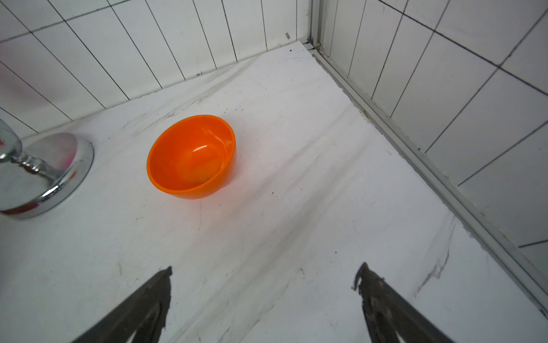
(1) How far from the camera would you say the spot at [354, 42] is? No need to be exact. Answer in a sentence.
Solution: I'd say 36 centimeters.
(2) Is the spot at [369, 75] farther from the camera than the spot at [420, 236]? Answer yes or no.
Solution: Yes
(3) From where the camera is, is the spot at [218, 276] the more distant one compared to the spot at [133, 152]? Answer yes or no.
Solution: No
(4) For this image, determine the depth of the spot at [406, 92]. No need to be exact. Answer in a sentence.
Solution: It's 30 centimeters away.
